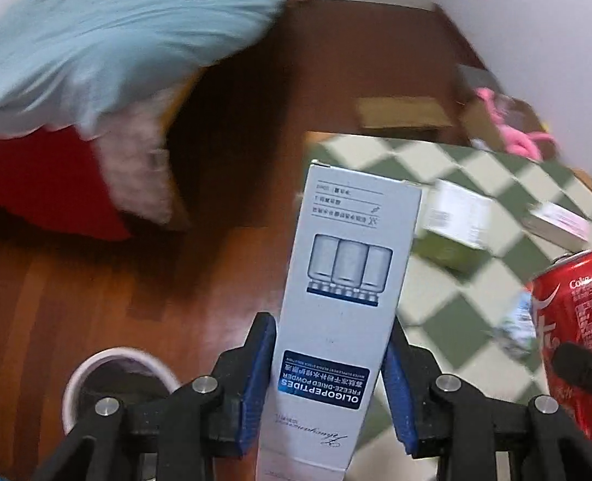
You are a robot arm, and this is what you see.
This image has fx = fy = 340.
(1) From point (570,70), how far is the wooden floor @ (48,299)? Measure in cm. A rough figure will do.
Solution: 189 cm.
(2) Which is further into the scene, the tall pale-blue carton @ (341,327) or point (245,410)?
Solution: The tall pale-blue carton @ (341,327).
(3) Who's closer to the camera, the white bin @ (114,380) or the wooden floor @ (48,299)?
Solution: The white bin.
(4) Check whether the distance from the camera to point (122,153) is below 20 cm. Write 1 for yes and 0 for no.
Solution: 0
